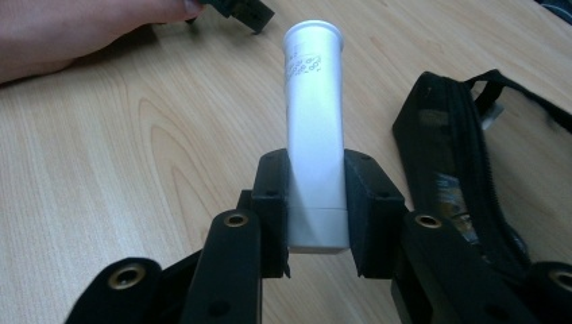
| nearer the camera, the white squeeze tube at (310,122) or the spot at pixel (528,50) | the white squeeze tube at (310,122) |
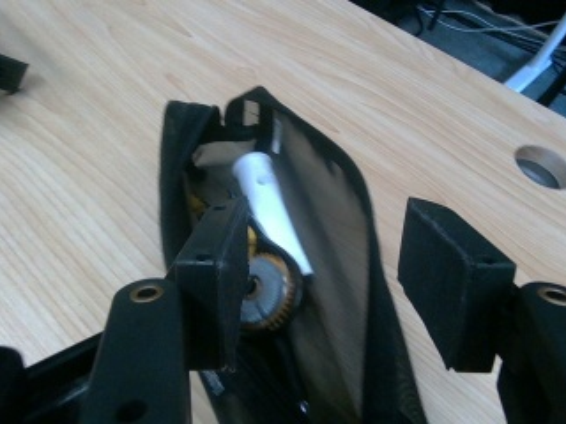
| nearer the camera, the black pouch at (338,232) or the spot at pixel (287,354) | the spot at pixel (287,354) |
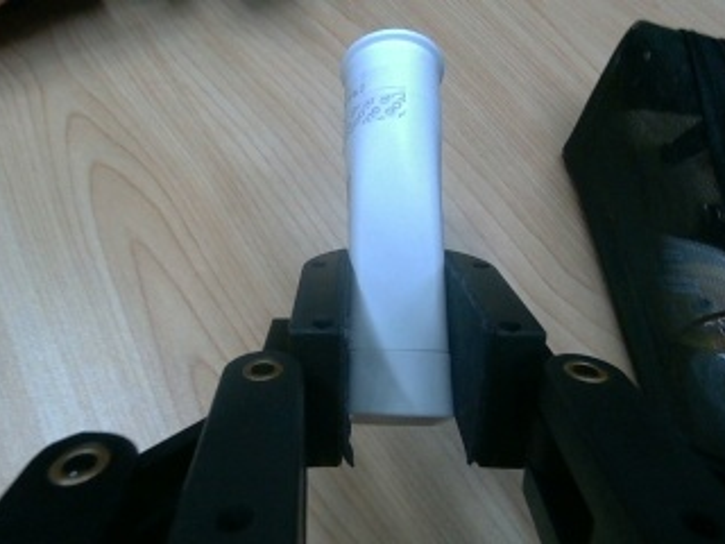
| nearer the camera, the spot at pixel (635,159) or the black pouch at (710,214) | the black pouch at (710,214) |
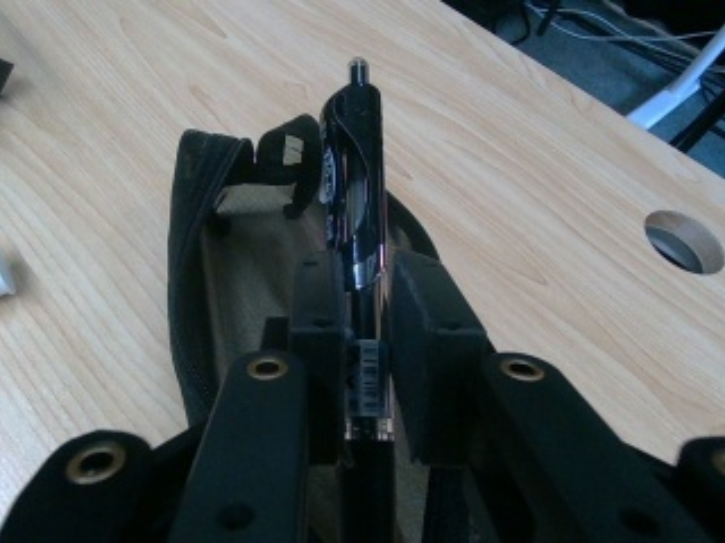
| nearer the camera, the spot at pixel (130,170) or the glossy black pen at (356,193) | the glossy black pen at (356,193) |
